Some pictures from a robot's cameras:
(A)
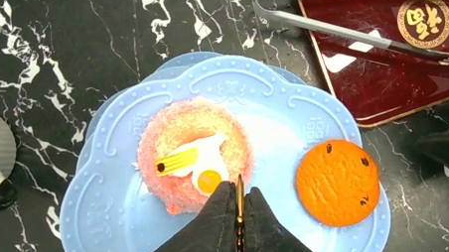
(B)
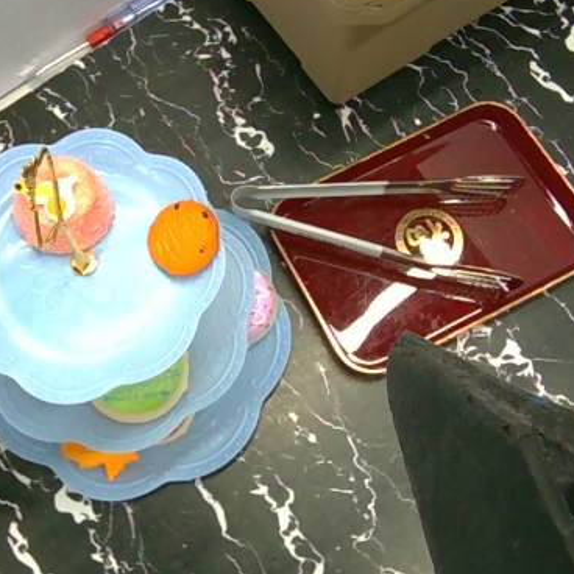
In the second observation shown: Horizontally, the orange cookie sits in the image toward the left.
